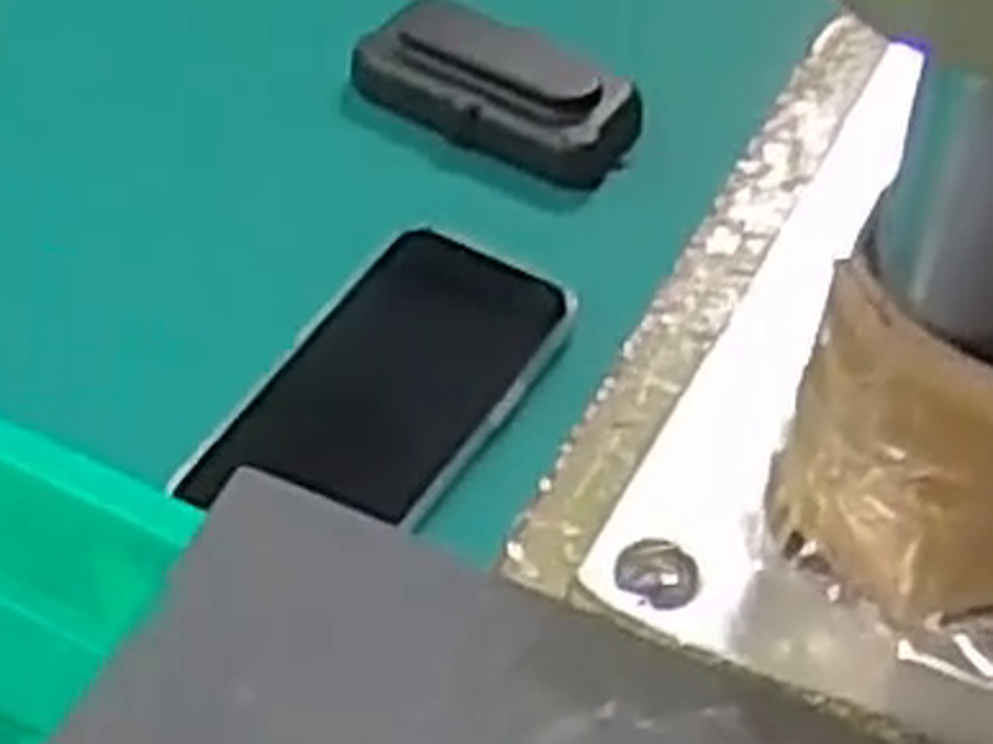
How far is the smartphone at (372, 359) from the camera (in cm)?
57.8
